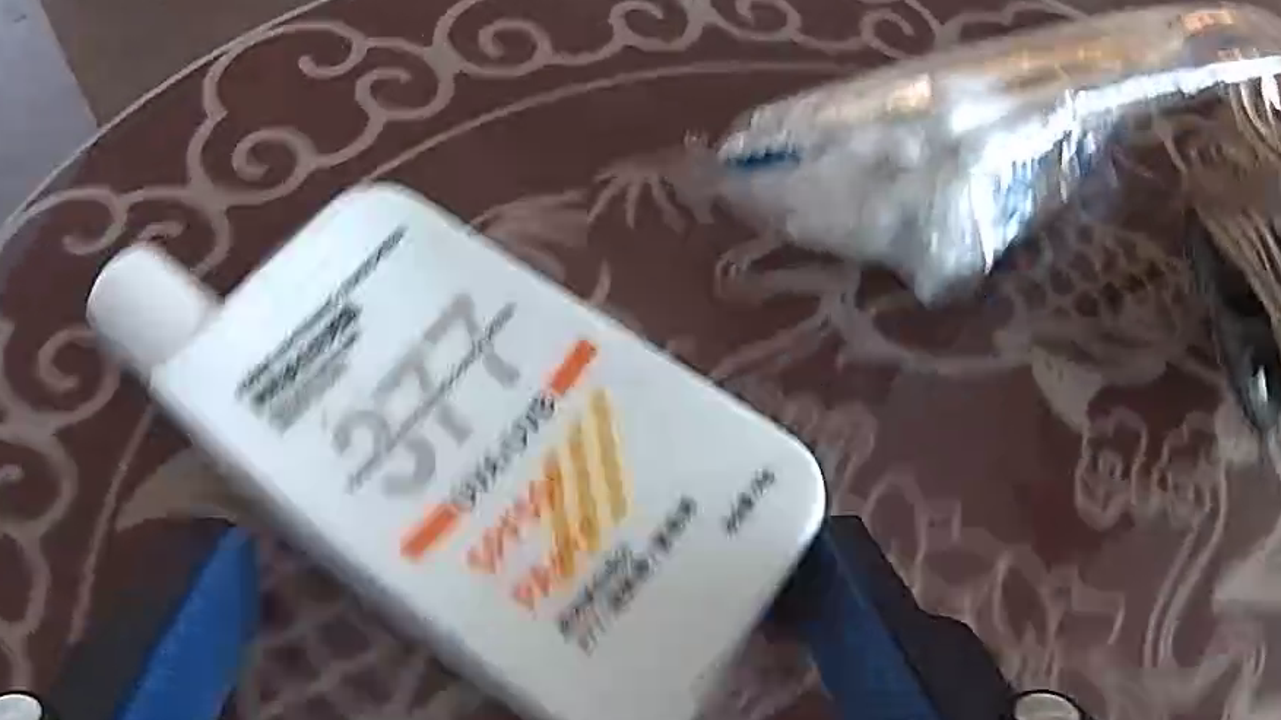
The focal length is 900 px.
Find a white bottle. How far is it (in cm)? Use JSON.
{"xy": [460, 457], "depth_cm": 11.0}
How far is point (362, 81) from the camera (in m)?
0.17
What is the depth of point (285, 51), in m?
0.18
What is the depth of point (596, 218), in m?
0.15
